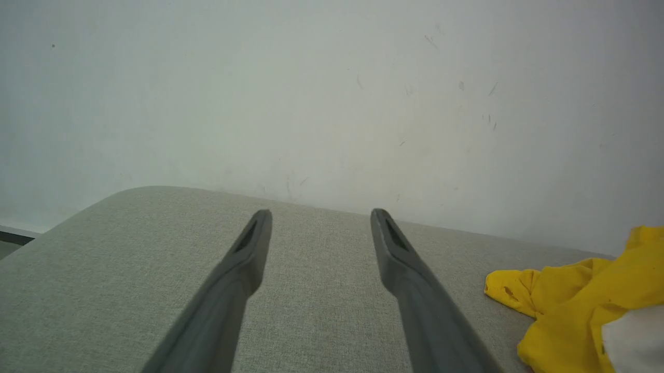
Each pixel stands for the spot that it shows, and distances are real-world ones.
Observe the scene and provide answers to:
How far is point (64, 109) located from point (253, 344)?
28.11 inches

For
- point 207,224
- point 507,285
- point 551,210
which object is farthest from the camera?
point 551,210

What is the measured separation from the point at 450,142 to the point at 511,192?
201 millimetres

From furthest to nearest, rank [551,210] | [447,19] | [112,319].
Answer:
[551,210] > [447,19] > [112,319]

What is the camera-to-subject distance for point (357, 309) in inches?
10.14

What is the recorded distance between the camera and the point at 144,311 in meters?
0.226

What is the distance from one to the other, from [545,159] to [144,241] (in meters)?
0.754

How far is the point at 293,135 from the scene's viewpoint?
56.1cm

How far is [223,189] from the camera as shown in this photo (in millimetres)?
623

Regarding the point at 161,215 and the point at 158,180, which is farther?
the point at 158,180

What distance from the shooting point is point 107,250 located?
291 millimetres

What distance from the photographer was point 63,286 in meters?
0.238

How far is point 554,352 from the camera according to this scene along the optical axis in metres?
0.210

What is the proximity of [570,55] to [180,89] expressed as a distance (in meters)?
0.782

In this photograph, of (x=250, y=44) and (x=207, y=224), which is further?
(x=250, y=44)

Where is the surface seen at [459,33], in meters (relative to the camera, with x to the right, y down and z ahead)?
(0.239, -0.273, 0.470)

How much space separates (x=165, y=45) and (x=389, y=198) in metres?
0.574

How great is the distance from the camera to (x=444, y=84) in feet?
1.657

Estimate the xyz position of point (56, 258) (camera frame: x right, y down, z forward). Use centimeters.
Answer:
(-30.9, 8.9, 27.2)

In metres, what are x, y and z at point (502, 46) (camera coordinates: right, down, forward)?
(0.325, -0.254, 0.474)

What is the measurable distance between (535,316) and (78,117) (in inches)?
35.92

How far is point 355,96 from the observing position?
0.523m

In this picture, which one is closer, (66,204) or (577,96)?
(577,96)
